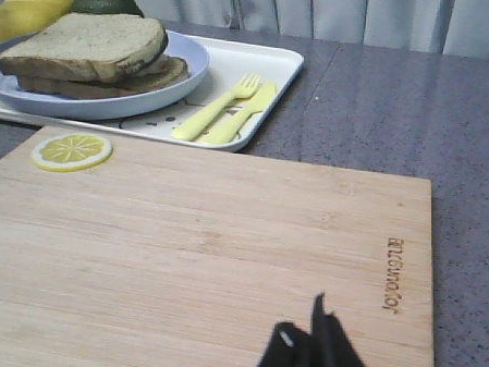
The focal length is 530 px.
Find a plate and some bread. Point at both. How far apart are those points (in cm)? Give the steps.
Plate: pixel (0, 85), depth ≈ 53.5 cm
Bread: pixel (85, 47), depth ≈ 50.9 cm
Gap across the image ≈ 9.8 cm
Depth gap = 53.5 - 50.9 = 2.6 cm
Total distance = √(gap across the image² + depth gap²) = √(9.8² + 2.6²) = 10.1 cm
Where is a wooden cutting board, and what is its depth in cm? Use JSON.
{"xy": [123, 286], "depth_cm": 31.0}
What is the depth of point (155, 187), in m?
0.395
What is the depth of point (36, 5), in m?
0.628
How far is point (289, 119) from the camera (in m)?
0.544
